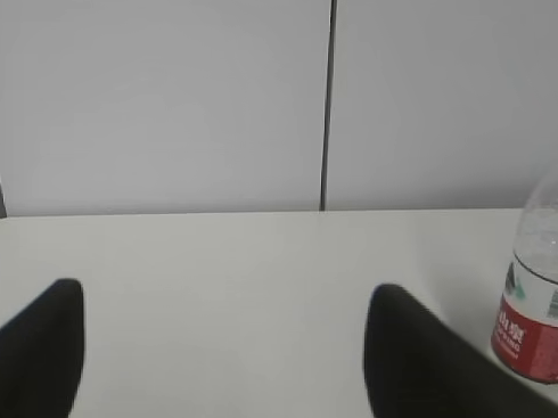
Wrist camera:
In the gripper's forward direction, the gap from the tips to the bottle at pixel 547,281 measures 222 mm.
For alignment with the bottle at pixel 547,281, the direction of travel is right.
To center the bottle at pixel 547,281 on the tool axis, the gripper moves 213 mm to the right and 135 mm down.
